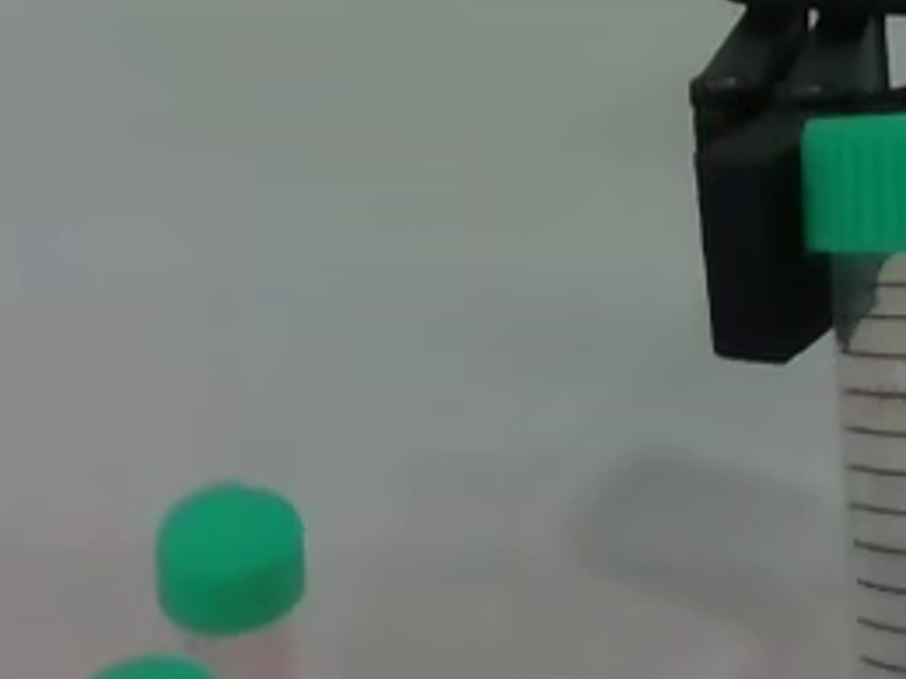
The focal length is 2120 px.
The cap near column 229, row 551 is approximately 2.0 cm in width.
